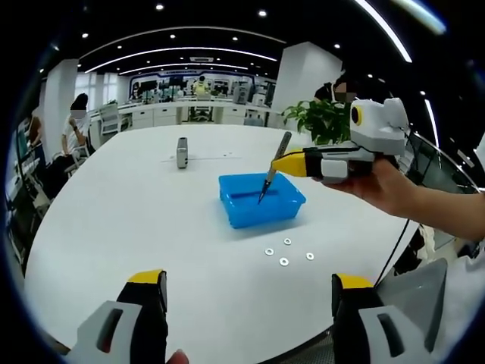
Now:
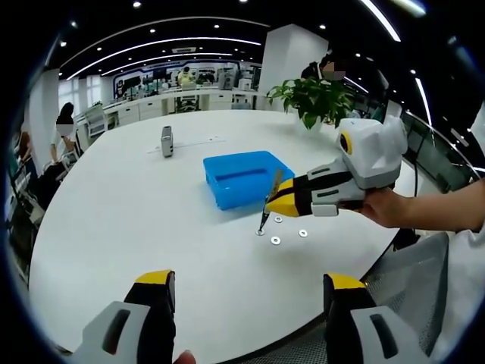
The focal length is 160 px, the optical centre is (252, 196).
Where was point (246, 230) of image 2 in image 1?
[256, 249]
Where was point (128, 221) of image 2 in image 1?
[140, 228]
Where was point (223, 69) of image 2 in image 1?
[238, 82]
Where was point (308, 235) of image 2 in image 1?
[315, 258]
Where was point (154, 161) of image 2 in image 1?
[167, 170]
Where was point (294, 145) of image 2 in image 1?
hidden
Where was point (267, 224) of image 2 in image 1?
[277, 245]
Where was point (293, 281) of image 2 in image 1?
[298, 300]
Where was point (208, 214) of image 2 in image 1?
[220, 230]
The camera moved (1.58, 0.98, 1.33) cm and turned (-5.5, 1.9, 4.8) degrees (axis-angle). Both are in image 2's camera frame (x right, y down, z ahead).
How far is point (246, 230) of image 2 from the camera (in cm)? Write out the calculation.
Match in image 1: (256, 249)
Lens distortion: small
With the camera's turn undone = (256, 249) rotated by (5.5, -1.9, -4.8) degrees = (254, 232)
Disparity in x = 254 − 246 = 8 px, too small to triangulate
Estimated depth ≈ 27.2 cm
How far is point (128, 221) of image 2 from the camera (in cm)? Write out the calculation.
Match in image 1: (140, 228)
Lens distortion: too large to triangulate
Estimated depth ≈ 24.1 cm
